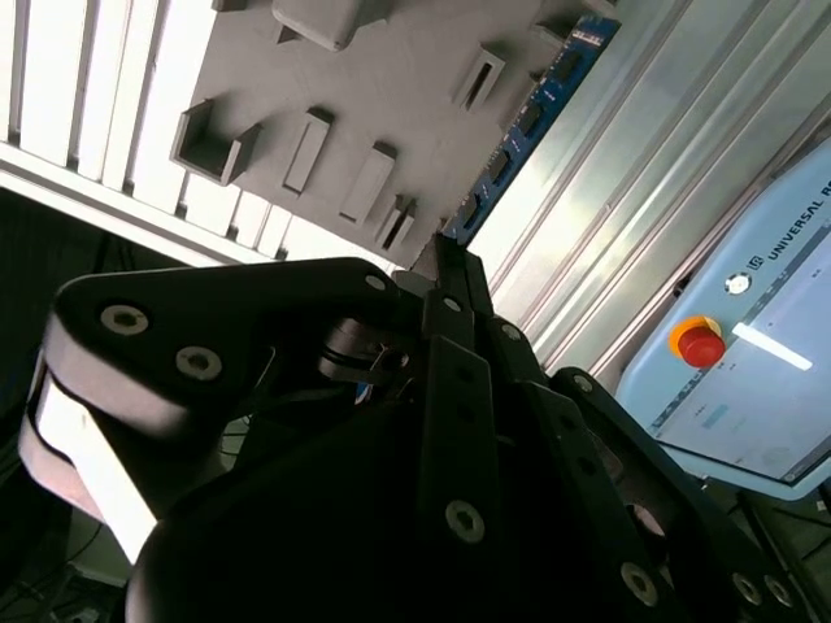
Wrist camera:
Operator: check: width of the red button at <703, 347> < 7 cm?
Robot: Yes.
